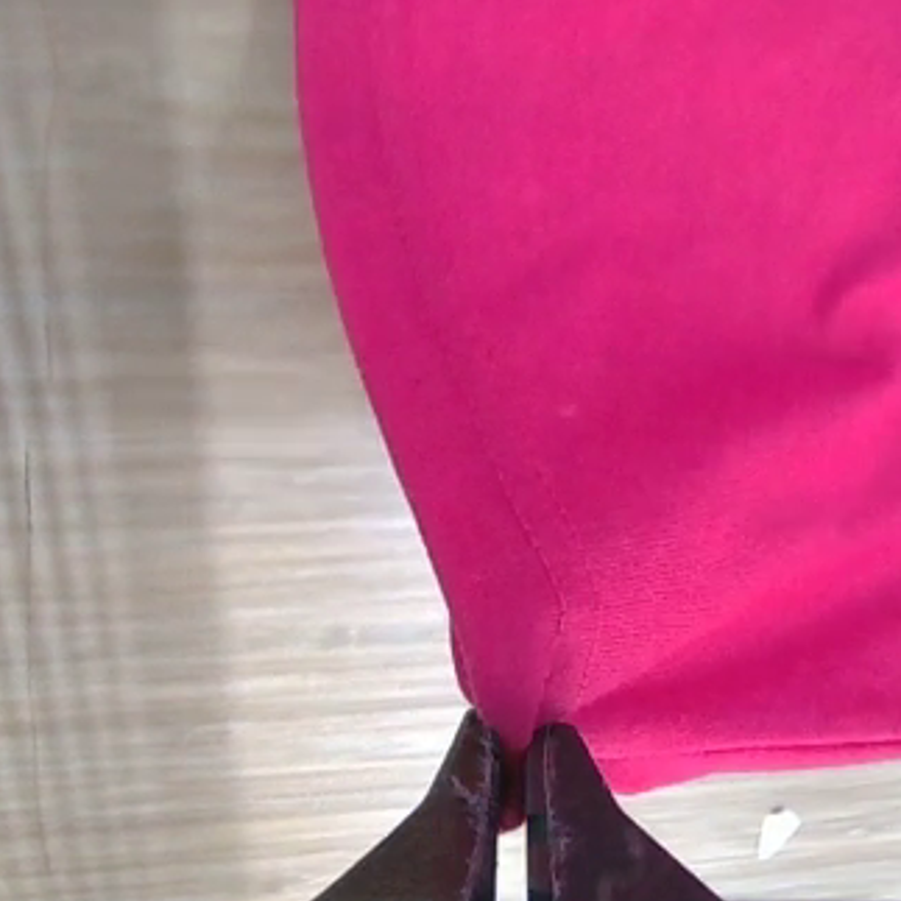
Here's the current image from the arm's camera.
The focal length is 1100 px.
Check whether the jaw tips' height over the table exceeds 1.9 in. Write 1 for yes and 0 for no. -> 1
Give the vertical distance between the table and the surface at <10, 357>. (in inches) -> roughly 0.0 in
